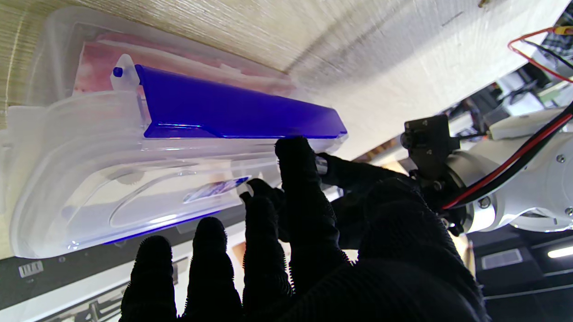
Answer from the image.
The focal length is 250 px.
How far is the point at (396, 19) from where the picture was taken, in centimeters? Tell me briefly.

In this image, the depth of the point at (396, 19) is roughly 21.3 centimeters.

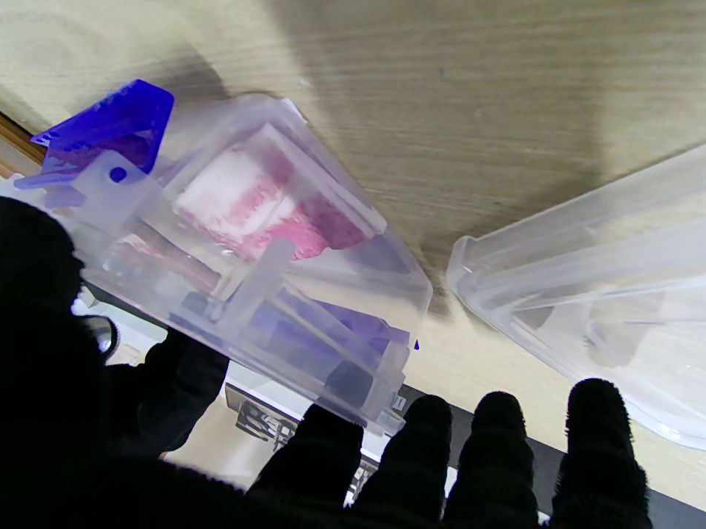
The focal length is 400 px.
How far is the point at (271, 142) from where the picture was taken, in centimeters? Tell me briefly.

In this image, the depth of the point at (271, 142) is roughly 11.3 centimeters.

